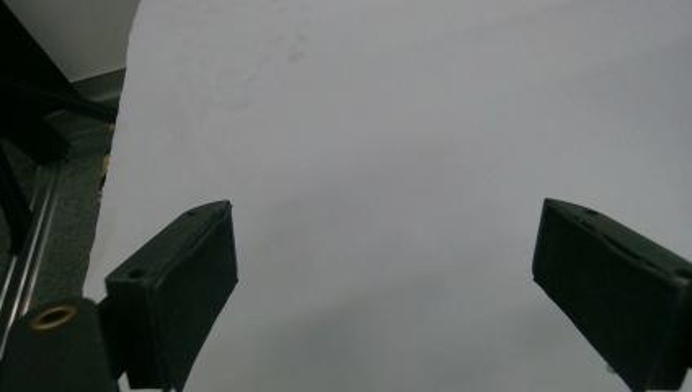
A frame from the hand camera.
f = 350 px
Q1. Need depth of the spot at pixel column 524, row 46 from the camera. In m, please. Answer in a sentence.
A1. The picture puts the spot at pixel column 524, row 46 at a depth of 0.214 m.

Q2. What's the range from the camera to the spot at pixel column 168, row 182 in m? Answer in a sentence.
A2. The distance from the camera to the spot at pixel column 168, row 182 is 0.179 m.

Q3. What's the spatial distance between the spot at pixel column 461, row 236 and the spot at pixel column 394, row 226 in m? Answer in a sentence.
A3. The straight-line distance between the spot at pixel column 461, row 236 and the spot at pixel column 394, row 226 is 0.027 m.

Q4. In this picture, how far from the camera is the spot at pixel column 461, row 236 in m? Answer in a sentence.
A4. The spot at pixel column 461, row 236 is at a depth of 0.144 m.

Q5. how far away is the spot at pixel column 394, row 226 from the camera in this shot
In m, please. Answer in a sentence.
A5. The distance from the camera to the spot at pixel column 394, row 226 is 0.150 m.

Q6. Determine whether the spot at pixel column 443, row 268 is positioned at a distance of less than 0.09 m from the camera. Reply YES or NO.
A6. NO

